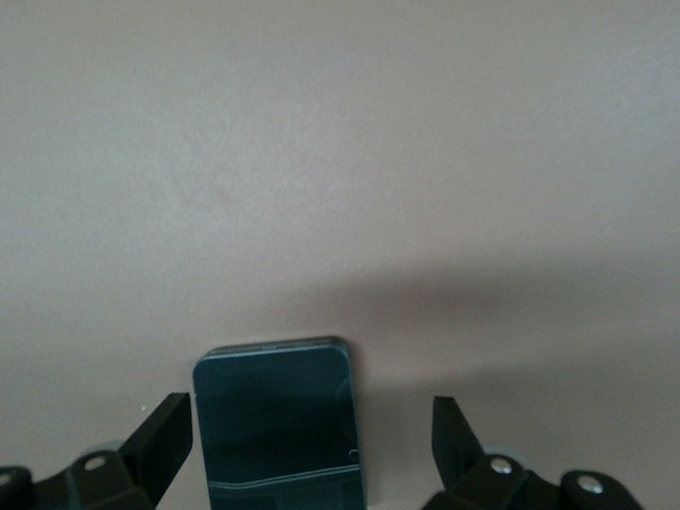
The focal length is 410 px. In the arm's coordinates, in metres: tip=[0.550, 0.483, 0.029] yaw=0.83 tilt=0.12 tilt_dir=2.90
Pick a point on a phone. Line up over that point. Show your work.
Phone: at (278, 426)
Going straight down, the gripper lands at: (320, 390)
Gap right in the picture: about -0.019 m
Gap up in the picture: about -0.016 m
Picture right, in the arm's axes = (cos(yaw), sin(yaw)) = (cos(0.83), sin(0.83)) = (0.675, 0.738)
Picture up, in the arm's axes = (-sin(yaw), cos(yaw)) = (-0.738, 0.675)
Move = gap right * picture right + gap up * picture up = -0.019 * (0.675, 0.738) + (-0.016) * (-0.738, 0.675) = (-0.001, -0.025) m
Target = tip + move = (0.550, 0.483) + (-0.001, -0.025) = (0.549, 0.458) m
Length of the move = sqrt((-0.001)^2 + (-0.025)^2) = 0.025 m
Already lined up (within 0.02 m)? 0.025 >= 0.02, so no
